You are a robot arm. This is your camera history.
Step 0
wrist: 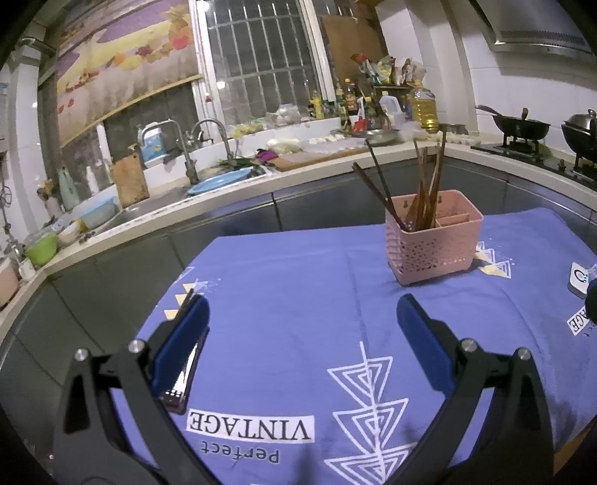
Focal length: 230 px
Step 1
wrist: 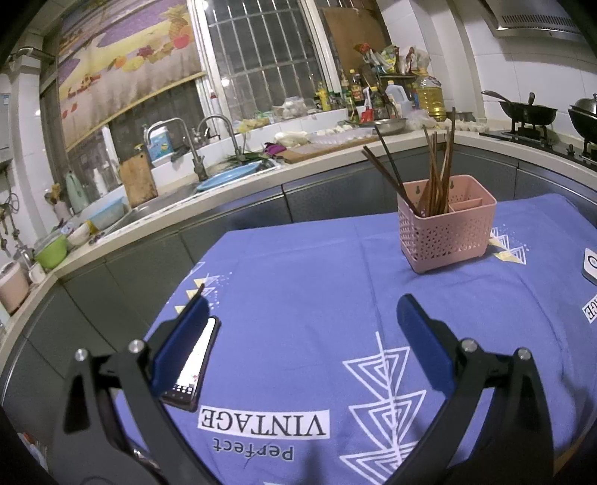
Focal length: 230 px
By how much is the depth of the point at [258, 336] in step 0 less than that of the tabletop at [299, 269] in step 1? 10.6cm.
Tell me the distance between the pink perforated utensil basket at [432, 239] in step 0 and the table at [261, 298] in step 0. 29.7cm.
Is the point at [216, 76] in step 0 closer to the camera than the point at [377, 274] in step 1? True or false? False.
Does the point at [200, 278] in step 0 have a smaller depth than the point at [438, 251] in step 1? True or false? False.
